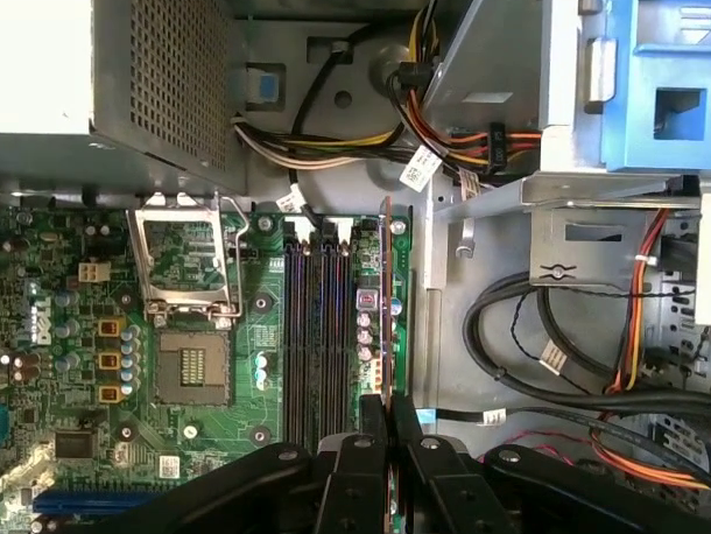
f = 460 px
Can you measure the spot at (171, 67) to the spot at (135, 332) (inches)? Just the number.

6

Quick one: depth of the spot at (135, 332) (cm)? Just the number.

25

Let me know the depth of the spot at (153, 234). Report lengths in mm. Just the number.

252

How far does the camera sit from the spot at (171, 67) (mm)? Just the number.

155

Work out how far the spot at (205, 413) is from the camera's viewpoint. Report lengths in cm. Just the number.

26

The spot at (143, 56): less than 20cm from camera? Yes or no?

yes

